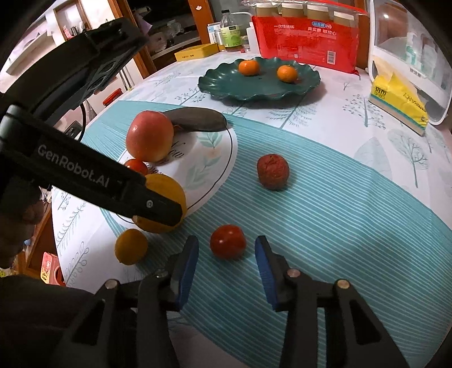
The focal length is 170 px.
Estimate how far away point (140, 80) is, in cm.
116.0
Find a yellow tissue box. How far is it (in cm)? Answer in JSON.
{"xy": [200, 51], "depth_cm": 50.9}
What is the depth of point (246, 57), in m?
0.436
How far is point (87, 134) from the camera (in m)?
0.401
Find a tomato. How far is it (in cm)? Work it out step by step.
Position in the image: (228, 242)
Opposite edges: (227, 224), (227, 259)
Size in pixels = 259 − 224 = 35 px
Real size ≈ 2.6 cm
Depth = focal length × real size / size in pixels = 170 × 2.6 / 35 = 12.6 cm
